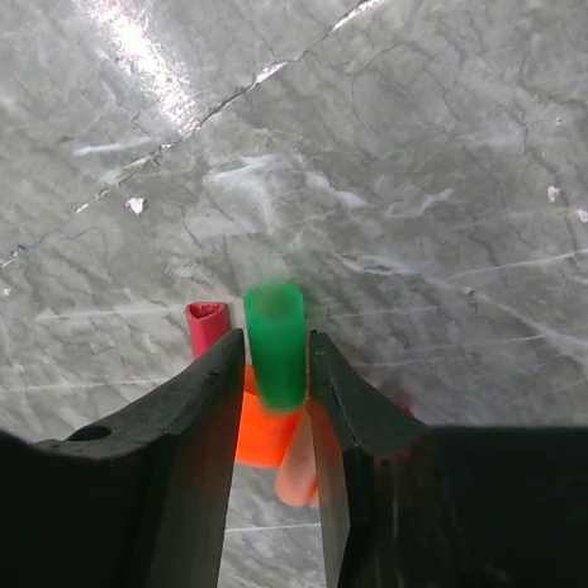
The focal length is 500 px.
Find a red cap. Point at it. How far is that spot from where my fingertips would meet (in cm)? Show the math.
Where the fingertips would meet: pixel (273, 343), depth ≈ 14.9 cm
Red cap: pixel (208, 316), depth ≈ 15.6 cm
Forward = object depth − fingertip depth = 15.6 − 14.9 = 0.7 cm
Right of the fingertips ≈ -2.1 cm
Down from the fingertips ≈ -0.7 cm
Total distance = √(forward² + right² + down²) = √(0.7² + (-2.1)² + (-0.7)²) = 2.3 cm
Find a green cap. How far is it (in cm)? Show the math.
Location: (275, 306)
Edge pixels: (271, 282), (288, 410)
Size in pixels = √((288 − 271)² + (410 − 282)²) = 129 px
Physical size ≈ 3.9 cm
Distance = focal length × physical size / size in pixels = 500 × 3.9 / 129 = 15.1 cm
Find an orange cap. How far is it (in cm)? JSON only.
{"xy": [266, 432], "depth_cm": 16.4}
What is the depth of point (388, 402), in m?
0.092
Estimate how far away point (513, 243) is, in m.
0.144
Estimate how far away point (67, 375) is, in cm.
18.4
